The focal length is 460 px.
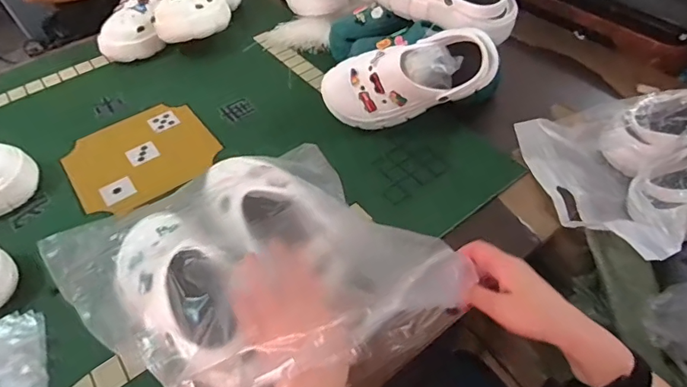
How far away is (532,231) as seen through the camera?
2.080 feet

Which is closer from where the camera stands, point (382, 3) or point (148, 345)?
point (148, 345)

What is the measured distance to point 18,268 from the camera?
26.21 inches

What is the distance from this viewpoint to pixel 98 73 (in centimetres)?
98.9

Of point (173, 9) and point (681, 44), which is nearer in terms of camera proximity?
point (681, 44)

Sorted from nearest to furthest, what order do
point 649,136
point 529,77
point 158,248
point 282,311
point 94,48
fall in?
1. point 282,311
2. point 158,248
3. point 649,136
4. point 529,77
5. point 94,48

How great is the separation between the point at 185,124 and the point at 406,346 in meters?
0.57

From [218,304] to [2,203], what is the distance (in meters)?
0.47

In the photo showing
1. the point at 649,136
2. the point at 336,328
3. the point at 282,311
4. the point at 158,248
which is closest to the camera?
the point at 336,328

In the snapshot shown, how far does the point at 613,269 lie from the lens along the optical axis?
2.100 ft

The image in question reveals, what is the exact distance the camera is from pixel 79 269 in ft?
1.91

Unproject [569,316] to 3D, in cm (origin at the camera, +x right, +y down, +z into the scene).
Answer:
(21.8, 11.7, 43.6)

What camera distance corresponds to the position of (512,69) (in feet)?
3.17

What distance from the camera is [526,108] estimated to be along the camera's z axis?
98.0 cm

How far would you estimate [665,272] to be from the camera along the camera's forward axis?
64.3 centimetres

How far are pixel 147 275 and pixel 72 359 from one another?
0.18 meters

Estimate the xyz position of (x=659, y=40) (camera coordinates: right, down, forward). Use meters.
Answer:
(0.604, -0.291, 0.820)

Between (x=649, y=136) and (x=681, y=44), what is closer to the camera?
(x=649, y=136)

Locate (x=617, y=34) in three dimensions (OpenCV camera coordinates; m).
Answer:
(0.560, -0.323, 0.883)

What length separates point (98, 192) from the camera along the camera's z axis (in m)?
0.75

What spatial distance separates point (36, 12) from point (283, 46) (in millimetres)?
961

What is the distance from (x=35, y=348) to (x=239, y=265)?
11.90 inches

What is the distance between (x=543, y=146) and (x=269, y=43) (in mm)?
615
